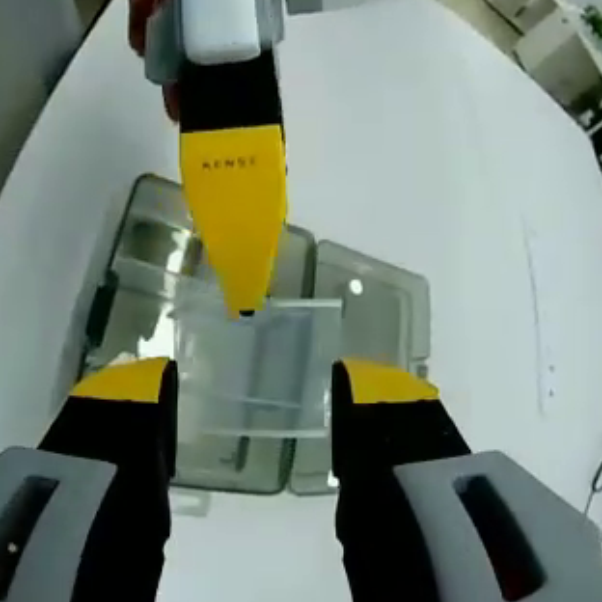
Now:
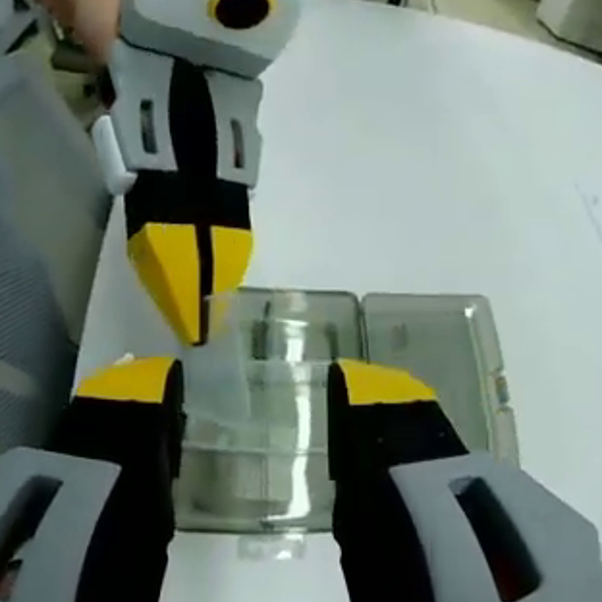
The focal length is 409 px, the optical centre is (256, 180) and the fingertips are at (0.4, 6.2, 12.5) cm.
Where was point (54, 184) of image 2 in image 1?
[16, 22]
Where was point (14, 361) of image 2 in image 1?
out of view
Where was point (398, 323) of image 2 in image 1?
[343, 279]
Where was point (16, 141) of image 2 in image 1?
out of view
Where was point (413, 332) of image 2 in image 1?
[354, 294]
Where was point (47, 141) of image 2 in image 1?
out of view
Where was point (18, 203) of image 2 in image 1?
out of view
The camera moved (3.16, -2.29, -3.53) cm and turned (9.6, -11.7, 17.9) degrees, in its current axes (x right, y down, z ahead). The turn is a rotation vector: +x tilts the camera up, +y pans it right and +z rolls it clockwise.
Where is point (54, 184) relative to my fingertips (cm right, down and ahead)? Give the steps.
Match in image 1: (16, 22)
Lens distortion: too large to triangulate
Depth ≈ 31.1 cm
Right of the camera ≈ -16.7 cm
Down from the camera ≈ 0.3 cm
From the fingertips = (right, down, depth) − fingertips = (-16.7, 0.3, 31.1) − (0.4, 6.2, 12.5) = (-17.1, -5.9, 18.6) cm
Is that point where the fingertips would close? no
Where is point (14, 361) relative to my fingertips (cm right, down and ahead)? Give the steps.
Match in image 1: out of view, so can't triangulate
Depth ≈ 25.5 cm
Right of the camera ≈ -18.8 cm
Down from the camera ≈ 14.1 cm
From the fingertips = (right, down, depth) − fingertips = (-18.8, 14.1, 25.5) − (0.4, 6.2, 12.5) = (-19.2, 7.9, 13.0) cm
Is that point where the fingertips would close? no
